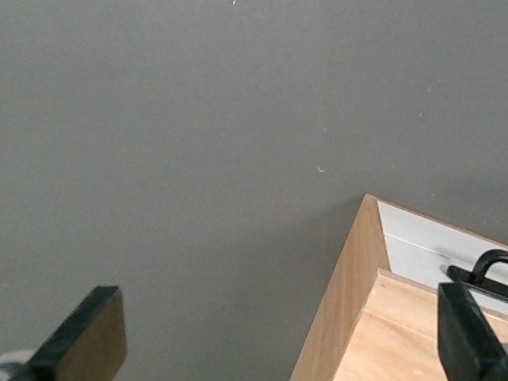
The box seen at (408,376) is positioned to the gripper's right.
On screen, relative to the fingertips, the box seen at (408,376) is lower.
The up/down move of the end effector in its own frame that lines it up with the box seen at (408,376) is 6 inches down.
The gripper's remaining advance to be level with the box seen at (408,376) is 9 inches.
